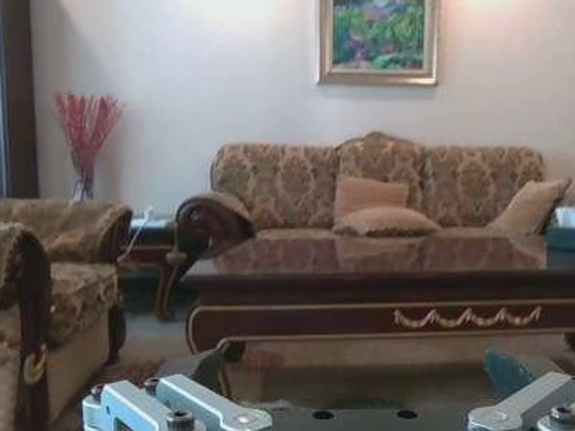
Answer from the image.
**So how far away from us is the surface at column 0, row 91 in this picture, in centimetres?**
338.8 cm

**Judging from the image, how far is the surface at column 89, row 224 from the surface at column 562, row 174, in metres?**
3.081 m

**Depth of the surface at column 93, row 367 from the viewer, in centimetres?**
217.6 cm

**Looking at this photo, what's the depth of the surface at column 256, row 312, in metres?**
1.706 m

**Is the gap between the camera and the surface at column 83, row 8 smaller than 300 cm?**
no

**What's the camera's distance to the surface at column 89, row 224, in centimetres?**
232.6 cm

